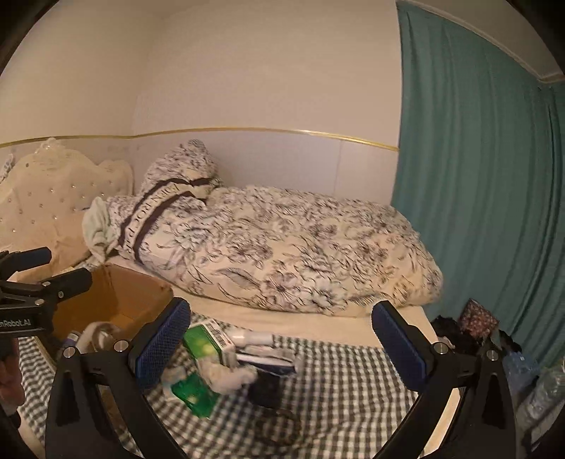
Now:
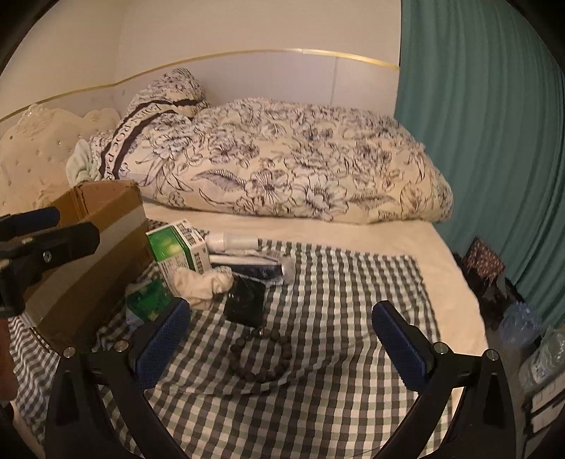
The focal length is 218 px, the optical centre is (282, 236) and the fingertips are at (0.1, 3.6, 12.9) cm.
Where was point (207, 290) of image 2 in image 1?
[236, 382]
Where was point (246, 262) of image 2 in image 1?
[266, 362]
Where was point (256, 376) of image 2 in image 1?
[275, 442]
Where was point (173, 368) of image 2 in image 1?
[209, 436]
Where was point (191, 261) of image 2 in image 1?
[222, 358]
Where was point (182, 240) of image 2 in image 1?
[214, 342]
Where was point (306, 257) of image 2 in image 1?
[311, 352]
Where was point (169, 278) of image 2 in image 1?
[203, 370]
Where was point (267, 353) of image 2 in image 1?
[283, 426]
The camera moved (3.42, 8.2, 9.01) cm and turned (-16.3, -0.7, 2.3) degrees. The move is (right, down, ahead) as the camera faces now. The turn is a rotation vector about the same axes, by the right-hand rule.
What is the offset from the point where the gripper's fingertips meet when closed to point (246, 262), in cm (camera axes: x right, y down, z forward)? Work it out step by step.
Same point in image 1: (266, 362)
Lens distortion: significant, but it mostly cancels in the depth
Corrected for the turn = (266, 362) rotated by (16.3, 0.7, -2.3) degrees = (274, 290)
Disparity in x = 274 - 246 = 28 px
Pixels from centre = 274 - 282 = -8 px
Depth = (focal length · move right - pixels from centre · move ahead) / disparity = (218 · 3.42 - (-8) · 9.01) / 28 = (745.56 - (-72.08)) / 28 = 817.64 / 28 = 29.2 cm
Right of the camera = (x - centre x) · depth / focal length = (246 - 282) · 29.2 / 218 = -4.8 cm
Down from the camera = (y - centre y) · depth / focal length = (262 - 236) · 29.2 / 218 = 3.5 cm
From the fingertips = (right, down, depth) - fingertips = (-4.8, 3.5, 29.2) - (0.1, 3.6, 12.9) = (-4.9, -0.1, 16.3) cm
Between the fingers? no
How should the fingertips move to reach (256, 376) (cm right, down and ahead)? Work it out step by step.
Same point in image 1: (275, 442)
Lens distortion: too large to triangulate
Depth by eye ≈ 21.1 cm
Right of the camera ≈ -2.9 cm
Down from the camera ≈ 16.0 cm
From the fingertips = (right, down, depth) - fingertips = (-2.9, 16.0, 21.1) - (0.1, 3.6, 12.9) = (-3.0, 12.4, 8.2) cm
Between the fingers? no
